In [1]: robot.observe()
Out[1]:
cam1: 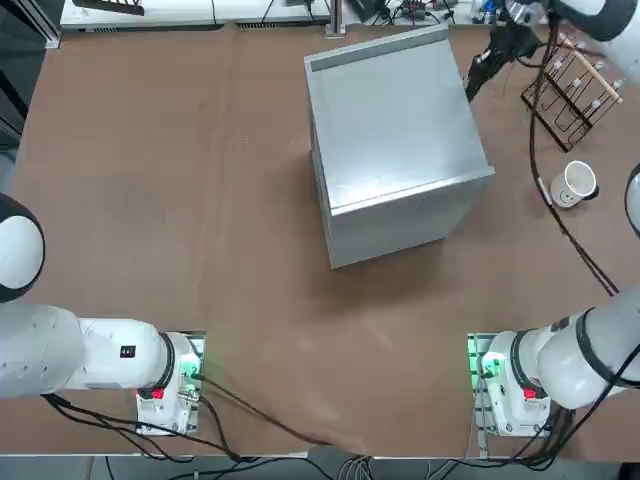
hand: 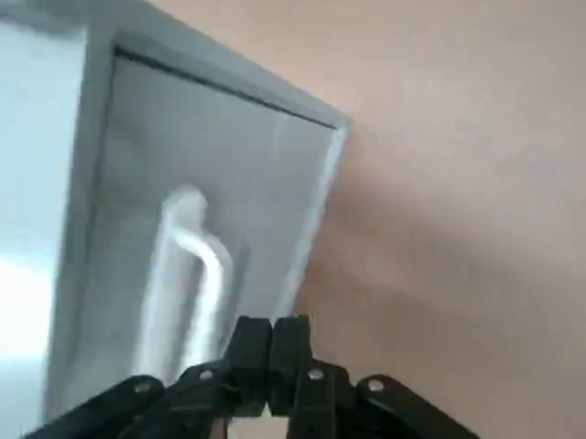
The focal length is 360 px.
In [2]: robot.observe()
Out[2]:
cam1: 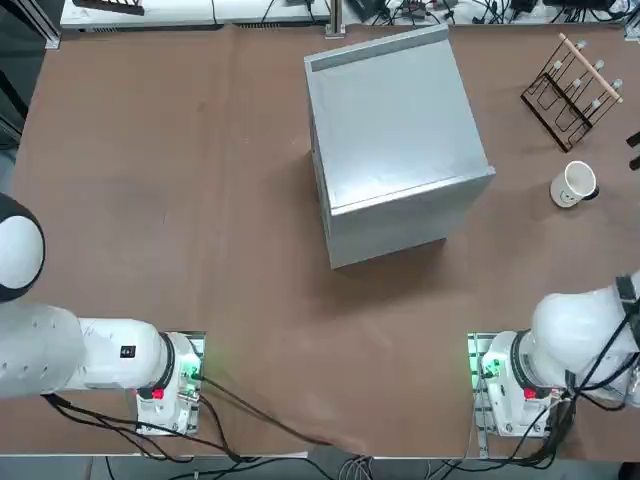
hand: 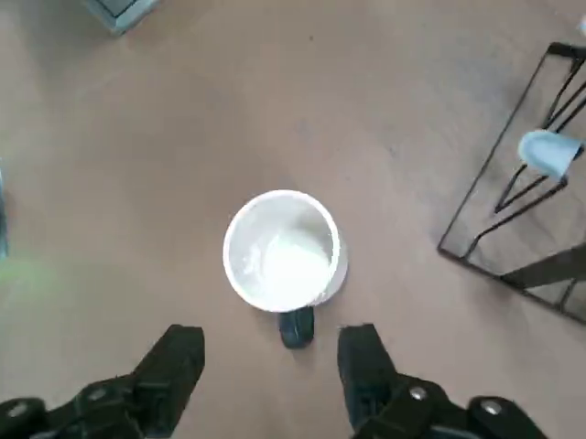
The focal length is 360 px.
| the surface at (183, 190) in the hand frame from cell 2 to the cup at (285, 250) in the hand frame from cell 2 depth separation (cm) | 5.5 |
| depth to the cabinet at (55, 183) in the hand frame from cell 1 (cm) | 11.3 |
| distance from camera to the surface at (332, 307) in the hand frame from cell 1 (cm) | 43.6 |
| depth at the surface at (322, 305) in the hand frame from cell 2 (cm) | 34.1 |
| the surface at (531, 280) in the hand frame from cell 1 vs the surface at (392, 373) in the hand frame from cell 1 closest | surface at (531, 280) in the hand frame from cell 1 |
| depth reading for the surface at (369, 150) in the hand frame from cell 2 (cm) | 36.6 |
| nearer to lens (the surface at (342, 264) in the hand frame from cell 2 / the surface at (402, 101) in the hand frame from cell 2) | surface at (342, 264) in the hand frame from cell 2 |
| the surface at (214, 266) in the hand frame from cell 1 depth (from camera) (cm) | 17.3 |
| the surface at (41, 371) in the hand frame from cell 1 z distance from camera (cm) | 13.4 |
